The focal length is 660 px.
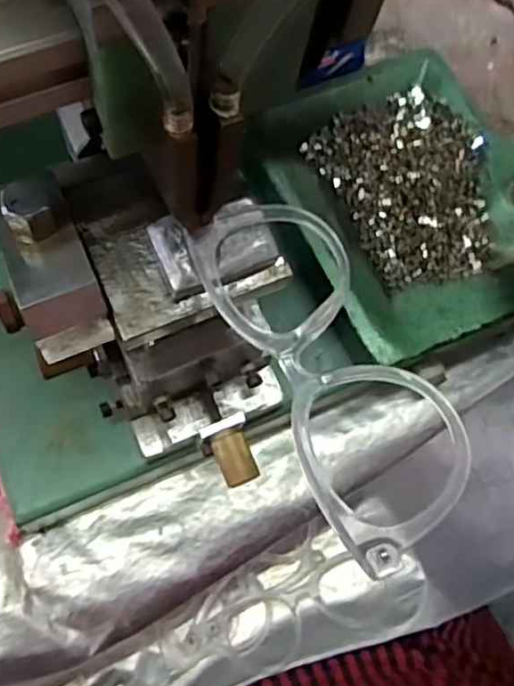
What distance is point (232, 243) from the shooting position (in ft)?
0.86

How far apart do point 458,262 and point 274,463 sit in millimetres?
176

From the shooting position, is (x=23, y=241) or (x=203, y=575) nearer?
(x=23, y=241)

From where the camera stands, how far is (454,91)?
1.603ft

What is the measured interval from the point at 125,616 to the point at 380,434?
0.20 metres

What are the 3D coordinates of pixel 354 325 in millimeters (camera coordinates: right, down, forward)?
(55, -12, 396)

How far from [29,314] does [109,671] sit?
390mm

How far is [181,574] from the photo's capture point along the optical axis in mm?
414

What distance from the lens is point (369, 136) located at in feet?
1.52

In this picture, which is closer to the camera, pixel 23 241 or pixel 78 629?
pixel 23 241

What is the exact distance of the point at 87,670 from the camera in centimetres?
51.7

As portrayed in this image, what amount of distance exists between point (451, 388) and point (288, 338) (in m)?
0.26

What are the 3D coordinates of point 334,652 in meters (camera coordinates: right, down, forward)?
(0.052, 0.223, 0.505)

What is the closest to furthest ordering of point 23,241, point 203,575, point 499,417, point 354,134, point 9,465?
point 23,241 < point 9,465 < point 203,575 < point 354,134 < point 499,417

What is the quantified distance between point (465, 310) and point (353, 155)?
131 millimetres

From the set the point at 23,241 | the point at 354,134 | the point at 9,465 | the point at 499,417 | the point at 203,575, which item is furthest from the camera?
the point at 499,417

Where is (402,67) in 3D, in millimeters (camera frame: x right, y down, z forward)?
(105, -207, 489)

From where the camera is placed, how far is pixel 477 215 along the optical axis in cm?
45.5

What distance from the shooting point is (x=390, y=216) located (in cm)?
44.4

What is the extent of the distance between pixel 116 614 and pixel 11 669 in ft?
0.22

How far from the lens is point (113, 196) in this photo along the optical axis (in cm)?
27.1

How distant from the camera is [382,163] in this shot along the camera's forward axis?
1.499ft

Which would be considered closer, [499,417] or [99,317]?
[99,317]
